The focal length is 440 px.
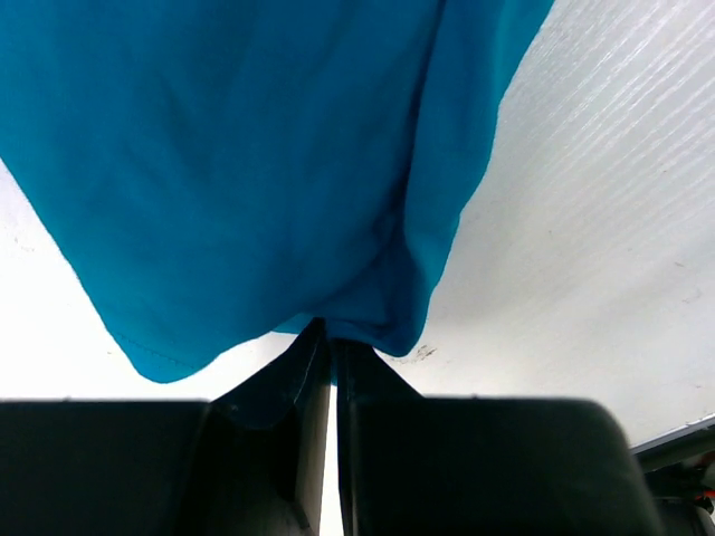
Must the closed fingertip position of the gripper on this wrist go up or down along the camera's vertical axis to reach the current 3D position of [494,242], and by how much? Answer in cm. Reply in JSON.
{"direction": "up", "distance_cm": 2.6}

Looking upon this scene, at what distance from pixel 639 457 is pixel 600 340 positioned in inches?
4.88

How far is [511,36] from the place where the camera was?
3.14 inches

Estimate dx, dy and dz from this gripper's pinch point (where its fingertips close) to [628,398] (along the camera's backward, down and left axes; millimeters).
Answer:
(-32, 35, -121)

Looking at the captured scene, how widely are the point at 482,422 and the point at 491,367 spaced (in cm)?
14.3

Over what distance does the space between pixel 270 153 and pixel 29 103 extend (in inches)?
1.91

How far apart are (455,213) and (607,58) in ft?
0.142

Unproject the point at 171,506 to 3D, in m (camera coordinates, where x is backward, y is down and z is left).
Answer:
(-0.032, 0.017, 0.013)

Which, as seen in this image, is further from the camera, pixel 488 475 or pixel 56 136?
pixel 56 136

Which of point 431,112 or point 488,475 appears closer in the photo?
point 488,475

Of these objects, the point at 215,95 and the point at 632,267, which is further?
the point at 632,267

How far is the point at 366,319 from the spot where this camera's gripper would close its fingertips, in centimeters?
2.2

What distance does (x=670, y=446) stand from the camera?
0.219 meters

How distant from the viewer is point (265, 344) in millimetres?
159

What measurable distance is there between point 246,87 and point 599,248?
10.1cm

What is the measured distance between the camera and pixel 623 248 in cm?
12.1

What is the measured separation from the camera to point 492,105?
87 millimetres

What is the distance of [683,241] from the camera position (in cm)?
11.9

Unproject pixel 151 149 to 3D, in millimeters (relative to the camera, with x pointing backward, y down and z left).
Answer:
(-94, -27, 44)

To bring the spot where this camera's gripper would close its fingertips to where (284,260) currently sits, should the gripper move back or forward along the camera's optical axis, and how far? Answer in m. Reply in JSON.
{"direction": "back", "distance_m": 0.035}

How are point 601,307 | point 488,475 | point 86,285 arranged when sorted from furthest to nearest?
point 601,307, point 86,285, point 488,475

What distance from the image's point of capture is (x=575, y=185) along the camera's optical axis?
0.107m

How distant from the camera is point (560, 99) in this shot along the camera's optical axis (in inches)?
3.59

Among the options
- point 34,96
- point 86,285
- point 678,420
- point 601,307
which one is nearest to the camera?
point 34,96

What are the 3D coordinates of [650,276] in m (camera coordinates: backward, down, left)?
(-0.129, 0.000, -0.089)

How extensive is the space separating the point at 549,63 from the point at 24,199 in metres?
0.131

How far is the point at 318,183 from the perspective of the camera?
0.100 meters
